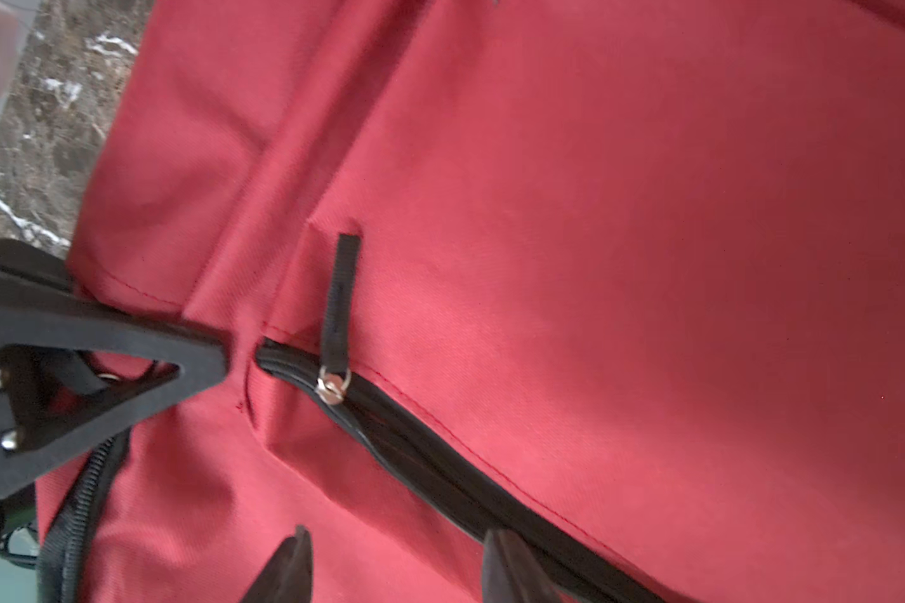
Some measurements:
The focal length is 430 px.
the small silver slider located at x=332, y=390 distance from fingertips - 6 cm.
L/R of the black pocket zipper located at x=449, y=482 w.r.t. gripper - Right.
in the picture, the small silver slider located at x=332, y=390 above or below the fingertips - Above.
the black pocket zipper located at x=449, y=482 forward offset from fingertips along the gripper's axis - 4 cm.
